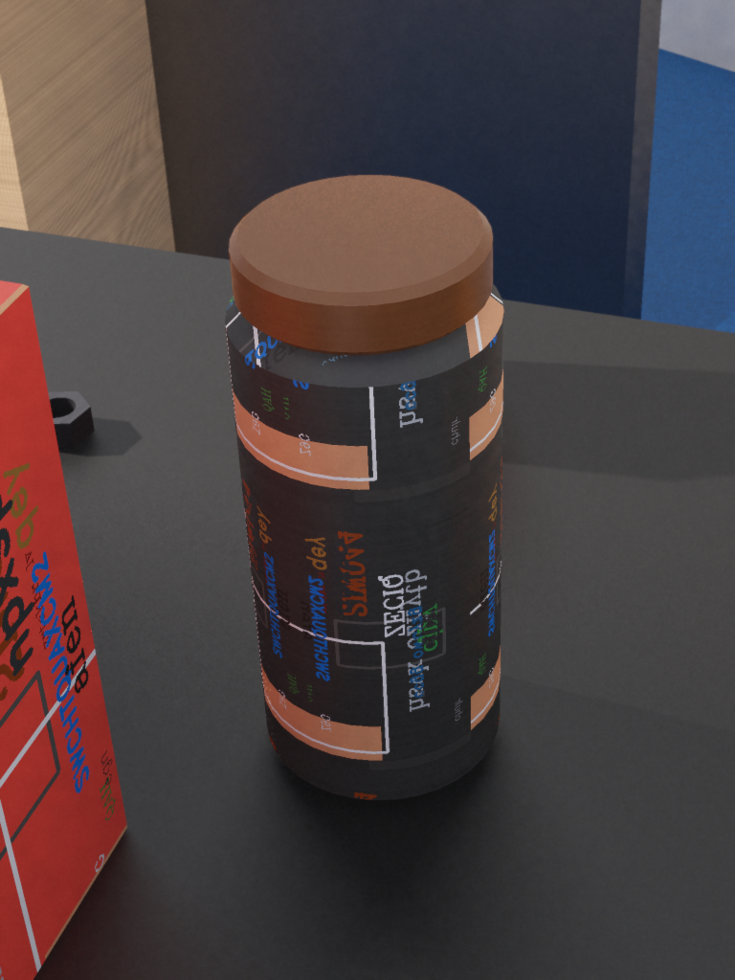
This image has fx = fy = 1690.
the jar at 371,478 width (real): 6 centimeters
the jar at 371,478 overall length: 15 centimeters
